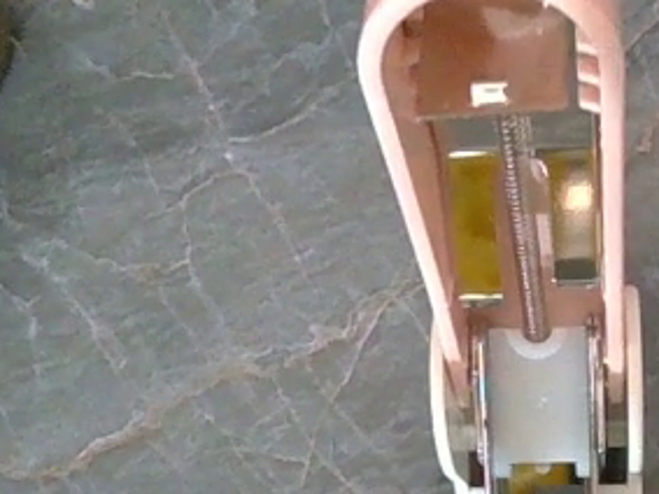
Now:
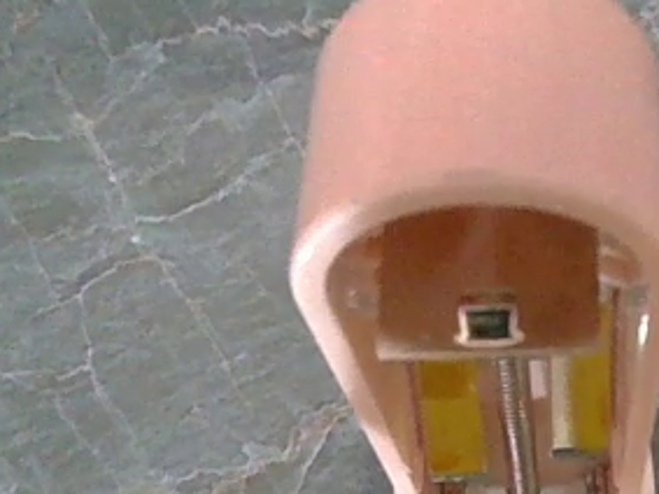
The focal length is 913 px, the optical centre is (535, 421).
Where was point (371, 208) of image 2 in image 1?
out of view
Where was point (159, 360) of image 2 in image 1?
[244, 254]
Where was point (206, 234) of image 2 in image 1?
[284, 151]
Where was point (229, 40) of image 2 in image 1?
out of view
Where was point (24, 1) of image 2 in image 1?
out of view
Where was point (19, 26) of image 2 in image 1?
out of view
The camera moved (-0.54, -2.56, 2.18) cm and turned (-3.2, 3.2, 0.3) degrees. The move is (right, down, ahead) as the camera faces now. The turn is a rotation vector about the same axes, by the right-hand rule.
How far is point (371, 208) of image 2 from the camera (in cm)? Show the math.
Match in image 1: out of view, so can't triangulate
Depth ~ 4.4 cm
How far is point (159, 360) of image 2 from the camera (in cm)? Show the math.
Match in image 1: (244, 254)
Lens distortion: small
Corrected for the turn = (244, 254) rotated by (3.2, -3.2, -0.3) degrees = (182, 199)
Parallax in y = 199 - 360 = -161 px
Pixels from centre = 199 - 421 = -222 px
Depth = (focal length * move down - pixels from centre * move ahead) / parallax = (913 * (-2.56) - (-222) * 2.18) / (-161) = (-2337.28 - (-483.96)) / (-161) = -1853.32 / (-161) = 11.5 cm
